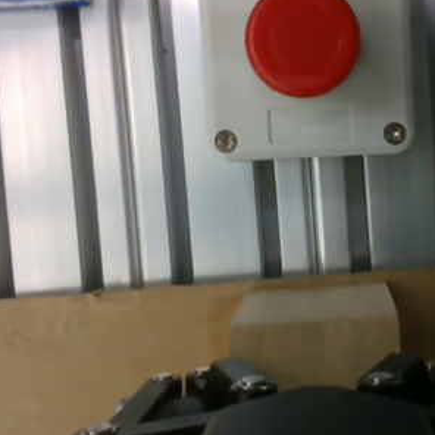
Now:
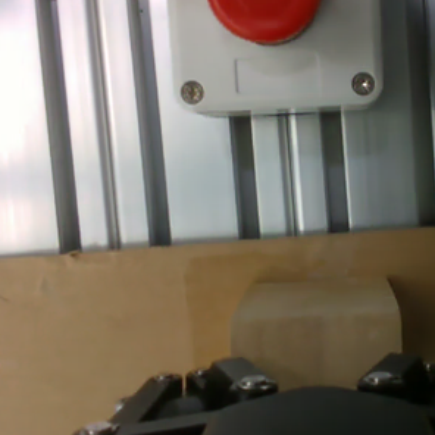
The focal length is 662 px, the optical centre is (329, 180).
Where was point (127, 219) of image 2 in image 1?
[149, 257]
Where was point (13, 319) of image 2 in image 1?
[35, 358]
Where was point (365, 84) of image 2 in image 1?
[396, 133]
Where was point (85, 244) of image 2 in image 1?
[108, 282]
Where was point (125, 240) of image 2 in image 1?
[147, 278]
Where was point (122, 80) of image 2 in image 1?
[146, 119]
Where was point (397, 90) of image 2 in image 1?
[420, 131]
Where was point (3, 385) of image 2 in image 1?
[24, 424]
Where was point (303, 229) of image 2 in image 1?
[325, 269]
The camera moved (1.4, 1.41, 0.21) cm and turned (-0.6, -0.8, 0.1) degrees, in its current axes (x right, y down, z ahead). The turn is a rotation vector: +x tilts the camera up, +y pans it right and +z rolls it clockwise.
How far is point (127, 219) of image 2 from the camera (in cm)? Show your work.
In image 1: (149, 257)
Lens distortion: small
Corrected for the turn = (149, 257) rotated by (0.6, 0.8, -0.1) degrees = (159, 250)
Parallax in x = 159 - 127 = 32 px
Pixels from centre = 159 - 329 = -170 px
Depth = (focal length · move right - pixels from centre · move ahead) / parallax = (662 · 1.4 - (-170) · 0.21) / 32 = (926.8 - (-35.7)) / 32 = 962.5 / 32 = 30.1 cm
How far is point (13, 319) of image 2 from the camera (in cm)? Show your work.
In image 1: (35, 358)
Lens distortion: small
Corrected for the turn = (35, 358) rotated by (0.6, 0.8, -0.1) degrees = (47, 350)
Parallax in x = 47 - 13 = 34 px
Pixels from centre = 47 - 329 = -282 px
Depth = (focal length · move right - pixels from centre · move ahead) / parallax = (662 · 1.4 - (-282) · 0.21) / 34 = (926.8 - (-59.22)) / 34 = 986.02 / 34 = 29.0 cm
